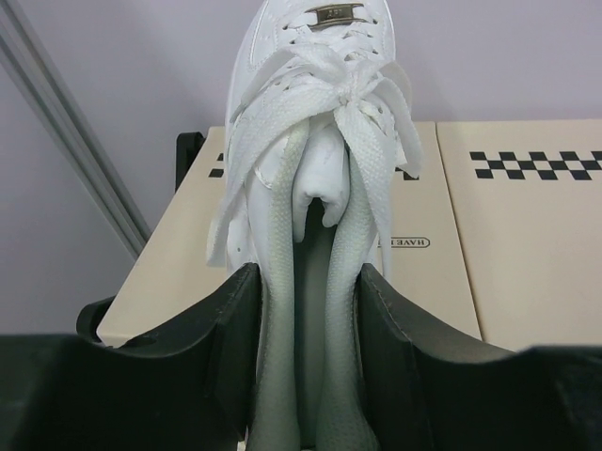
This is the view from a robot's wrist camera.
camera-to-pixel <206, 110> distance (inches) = 15.5
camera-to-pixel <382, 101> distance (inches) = 5.3
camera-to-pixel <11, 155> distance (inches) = 14.1
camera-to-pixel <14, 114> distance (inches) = 14.2
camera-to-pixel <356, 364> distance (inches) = 4.6
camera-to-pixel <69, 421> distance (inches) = 1.5
